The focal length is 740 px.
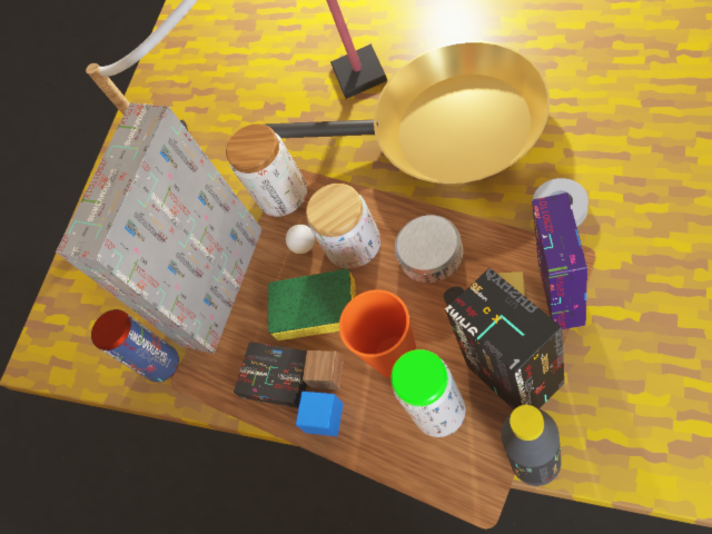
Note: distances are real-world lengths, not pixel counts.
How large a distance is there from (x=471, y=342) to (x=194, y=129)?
642 millimetres

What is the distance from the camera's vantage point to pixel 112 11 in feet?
8.79

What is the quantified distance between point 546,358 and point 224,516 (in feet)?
4.03

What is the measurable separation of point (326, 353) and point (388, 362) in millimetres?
103

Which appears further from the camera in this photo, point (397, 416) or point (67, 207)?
point (67, 207)

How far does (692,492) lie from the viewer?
30.60 inches

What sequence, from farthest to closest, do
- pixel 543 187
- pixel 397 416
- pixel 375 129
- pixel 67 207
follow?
pixel 67 207
pixel 375 129
pixel 543 187
pixel 397 416

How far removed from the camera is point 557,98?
3.399ft

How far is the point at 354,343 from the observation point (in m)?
0.87

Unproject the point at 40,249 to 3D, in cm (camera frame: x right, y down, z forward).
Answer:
(-95.9, -5.2, 226.5)

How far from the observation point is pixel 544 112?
984 millimetres

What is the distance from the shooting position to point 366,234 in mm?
946

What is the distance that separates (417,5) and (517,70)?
0.776 feet

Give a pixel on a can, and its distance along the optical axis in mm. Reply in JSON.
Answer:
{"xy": [428, 248], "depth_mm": 943}

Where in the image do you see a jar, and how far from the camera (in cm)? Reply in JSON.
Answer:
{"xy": [343, 226], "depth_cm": 91.1}

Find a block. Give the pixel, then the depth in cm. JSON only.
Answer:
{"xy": [319, 413], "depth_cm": 87.7}

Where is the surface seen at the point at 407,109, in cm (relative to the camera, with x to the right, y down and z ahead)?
(7.6, -23.0, 109.0)

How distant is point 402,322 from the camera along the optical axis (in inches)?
34.94

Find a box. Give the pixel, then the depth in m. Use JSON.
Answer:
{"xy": [162, 229], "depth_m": 0.848}

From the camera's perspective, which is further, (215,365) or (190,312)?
(215,365)

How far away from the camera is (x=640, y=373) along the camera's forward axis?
844 millimetres
